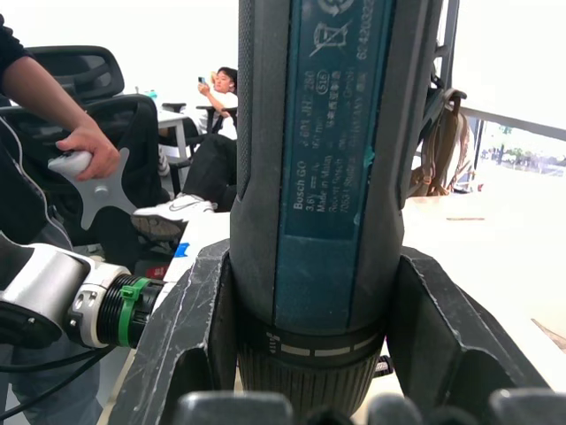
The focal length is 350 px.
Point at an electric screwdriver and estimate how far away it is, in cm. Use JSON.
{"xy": [334, 73], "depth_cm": 5.6}
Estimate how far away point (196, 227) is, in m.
0.582
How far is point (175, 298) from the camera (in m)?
0.065
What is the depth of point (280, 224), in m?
0.064
